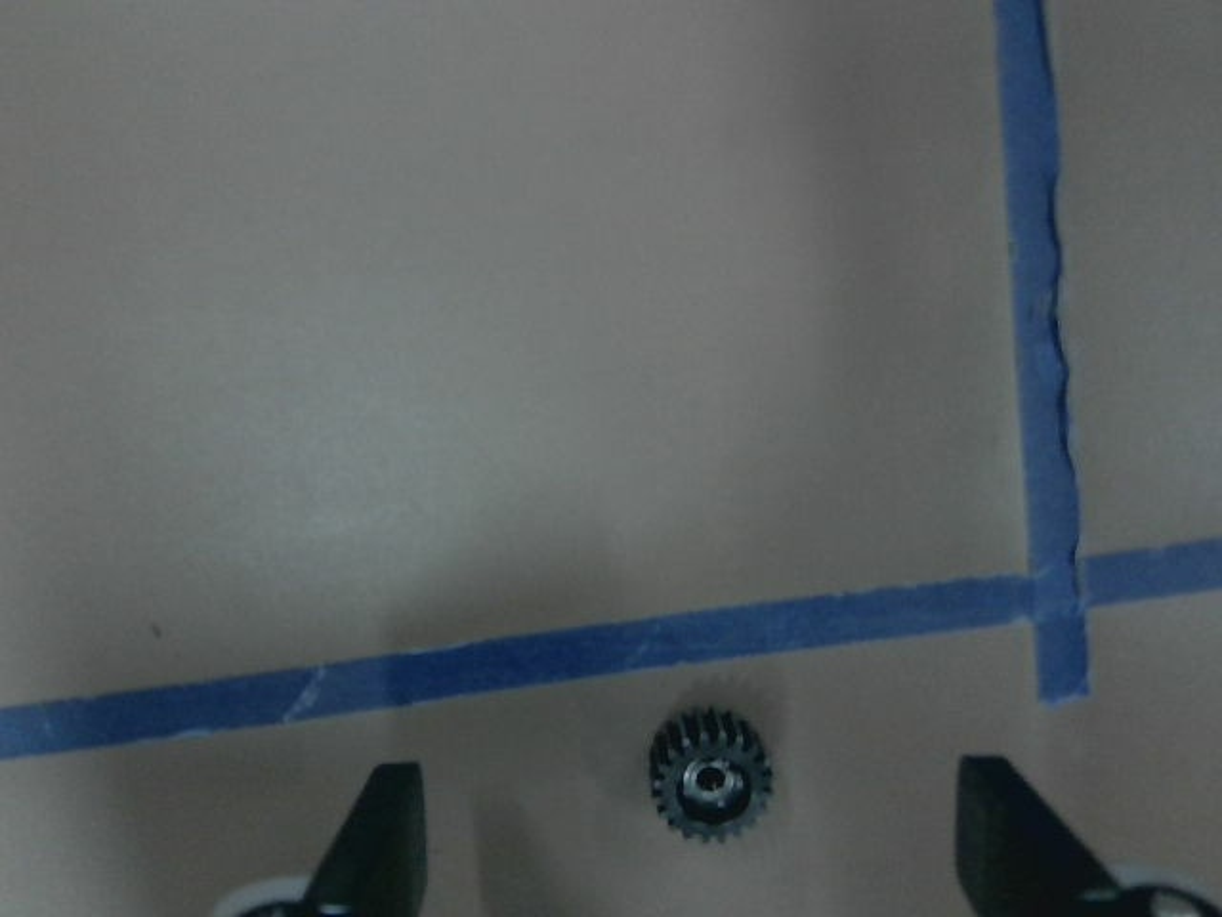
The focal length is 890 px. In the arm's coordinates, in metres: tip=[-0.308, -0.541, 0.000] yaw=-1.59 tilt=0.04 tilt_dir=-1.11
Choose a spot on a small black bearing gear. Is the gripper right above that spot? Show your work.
Small black bearing gear: at (711, 772)
Going straight down, the gripper lands at: (683, 774)
Gap right in the image ≈ 0.005 m
Gap up in the image ≈ -0.001 m
Image right, in the arm's axes = (cos(yaw), sin(yaw)) = (cos(-1.59), sin(-1.59)) = (-0.019, -1.000)
Image up, in the arm's axes = (-sin(yaw), cos(yaw)) = (1.000, -0.019)
Move = gap right × image right + gap up × image up = 0.005 × (-0.019, -1.000) + (-0.001) × (1.000, -0.019) = (-0.001, -0.005) m
Goal = tip + move = (-0.308, -0.541) + (-0.001, -0.005) = (-0.309, -0.546) m
Length of the move = √((-0.001)² + (-0.005)²) = 0.005 m
Lined up (within 0.02 m)? 0.005 < 0.02, so yes
